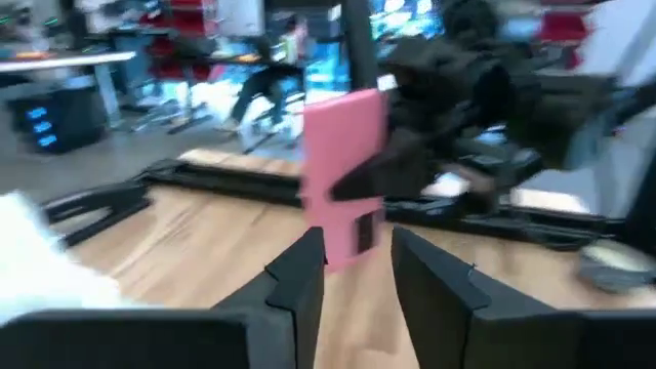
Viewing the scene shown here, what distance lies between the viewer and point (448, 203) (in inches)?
19.11

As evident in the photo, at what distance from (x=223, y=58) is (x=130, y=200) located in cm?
311.1

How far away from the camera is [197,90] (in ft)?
12.313

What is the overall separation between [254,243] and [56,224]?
0.806 ft

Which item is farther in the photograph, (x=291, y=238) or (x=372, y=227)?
(x=291, y=238)

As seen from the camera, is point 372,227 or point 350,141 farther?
point 372,227

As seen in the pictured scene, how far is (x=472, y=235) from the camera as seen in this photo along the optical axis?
0.460m

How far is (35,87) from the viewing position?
9.212 ft

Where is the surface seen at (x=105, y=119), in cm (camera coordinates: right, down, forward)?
(-230.8, -70.1, 336.9)

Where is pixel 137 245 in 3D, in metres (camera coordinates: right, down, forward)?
(-0.249, 0.074, 0.426)

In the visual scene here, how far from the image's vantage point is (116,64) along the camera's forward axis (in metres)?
3.452

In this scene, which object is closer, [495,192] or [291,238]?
[495,192]

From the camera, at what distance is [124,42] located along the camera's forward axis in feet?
11.204

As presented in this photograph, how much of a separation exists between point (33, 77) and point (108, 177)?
1.223m

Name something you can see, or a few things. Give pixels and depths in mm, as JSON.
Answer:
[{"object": "pink phone", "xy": [343, 168], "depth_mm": 256}]

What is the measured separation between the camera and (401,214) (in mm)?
481

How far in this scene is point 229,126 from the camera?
365.2cm

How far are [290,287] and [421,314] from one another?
3.5cm
